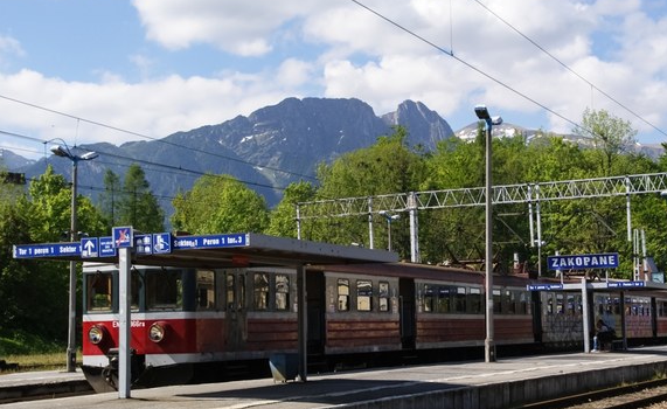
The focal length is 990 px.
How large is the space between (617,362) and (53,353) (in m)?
29.5

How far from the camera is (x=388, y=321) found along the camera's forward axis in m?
28.8

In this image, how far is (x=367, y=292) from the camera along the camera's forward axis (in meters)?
27.7

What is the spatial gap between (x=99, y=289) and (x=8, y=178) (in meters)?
61.7

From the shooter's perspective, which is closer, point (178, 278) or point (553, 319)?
point (178, 278)

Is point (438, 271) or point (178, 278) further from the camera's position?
point (438, 271)

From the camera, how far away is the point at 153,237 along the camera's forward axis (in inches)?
665

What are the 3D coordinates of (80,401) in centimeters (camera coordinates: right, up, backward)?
(-437, -339, -1718)

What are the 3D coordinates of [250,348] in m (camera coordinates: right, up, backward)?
(-1.85, -3.23, -22.25)

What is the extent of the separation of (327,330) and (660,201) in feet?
197

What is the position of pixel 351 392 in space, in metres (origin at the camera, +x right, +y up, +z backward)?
(0.32, -3.46, -18.34)

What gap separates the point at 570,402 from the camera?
20.5 metres

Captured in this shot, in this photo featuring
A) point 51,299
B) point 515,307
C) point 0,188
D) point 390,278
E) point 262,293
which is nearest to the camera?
point 262,293

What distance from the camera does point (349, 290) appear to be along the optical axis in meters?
26.8

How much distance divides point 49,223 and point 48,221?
0.66 feet

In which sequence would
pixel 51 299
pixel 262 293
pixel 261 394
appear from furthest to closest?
pixel 51 299, pixel 262 293, pixel 261 394

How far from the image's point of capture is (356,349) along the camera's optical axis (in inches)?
1065

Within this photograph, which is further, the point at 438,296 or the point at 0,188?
the point at 0,188

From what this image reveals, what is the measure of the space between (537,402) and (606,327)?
61.9 feet

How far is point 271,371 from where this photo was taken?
21277 mm

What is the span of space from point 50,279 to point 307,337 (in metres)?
30.9

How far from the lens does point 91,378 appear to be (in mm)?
21232

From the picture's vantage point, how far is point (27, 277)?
51562mm
